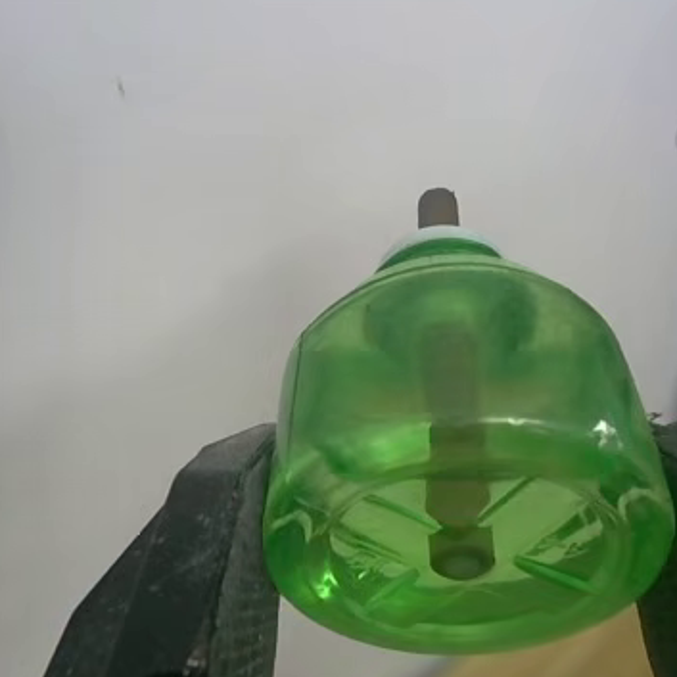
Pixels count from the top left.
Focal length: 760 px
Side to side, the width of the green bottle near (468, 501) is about 4.8 centimetres.
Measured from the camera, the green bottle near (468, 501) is 7.9 centimetres away.
